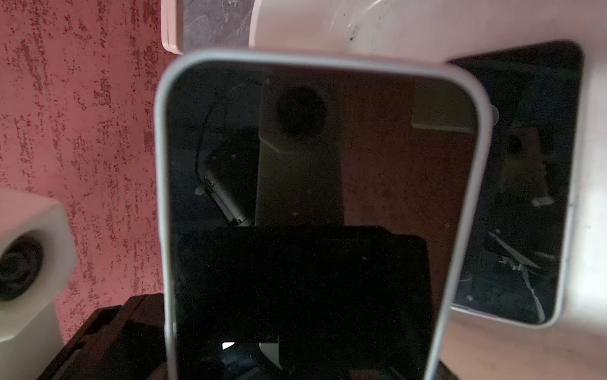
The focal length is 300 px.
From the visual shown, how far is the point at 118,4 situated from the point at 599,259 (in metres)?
0.659

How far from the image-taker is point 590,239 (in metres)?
0.165

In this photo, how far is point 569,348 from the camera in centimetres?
17.3

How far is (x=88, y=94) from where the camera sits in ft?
1.654

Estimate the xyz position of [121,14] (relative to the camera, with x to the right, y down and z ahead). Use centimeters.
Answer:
(-30.5, -27.1, 51.2)

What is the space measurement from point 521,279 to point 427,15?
0.581 ft

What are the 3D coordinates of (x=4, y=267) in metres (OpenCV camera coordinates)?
(-0.091, 0.022, 0.087)

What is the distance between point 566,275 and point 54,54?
2.164ft

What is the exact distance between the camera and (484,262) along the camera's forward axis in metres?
0.200

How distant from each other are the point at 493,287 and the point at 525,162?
0.252 ft

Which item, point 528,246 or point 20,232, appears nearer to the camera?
point 20,232

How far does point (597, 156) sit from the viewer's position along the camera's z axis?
16.1 centimetres

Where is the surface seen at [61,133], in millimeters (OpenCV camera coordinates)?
(-403, -86, 492)

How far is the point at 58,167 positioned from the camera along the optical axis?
500mm

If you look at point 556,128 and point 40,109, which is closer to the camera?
point 556,128

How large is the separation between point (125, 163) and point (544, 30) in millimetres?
617

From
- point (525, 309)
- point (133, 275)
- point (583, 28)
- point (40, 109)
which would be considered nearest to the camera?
point (583, 28)

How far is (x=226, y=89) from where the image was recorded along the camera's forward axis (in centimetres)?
6.7

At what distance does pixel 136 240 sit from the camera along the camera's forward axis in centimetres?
61.6

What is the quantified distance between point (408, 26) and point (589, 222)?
0.541 ft

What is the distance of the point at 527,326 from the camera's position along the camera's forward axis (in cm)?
18.7

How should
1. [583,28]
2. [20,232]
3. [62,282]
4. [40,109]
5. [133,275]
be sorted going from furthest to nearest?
[133,275], [40,109], [583,28], [62,282], [20,232]

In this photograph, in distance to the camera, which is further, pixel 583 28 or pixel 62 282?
pixel 583 28
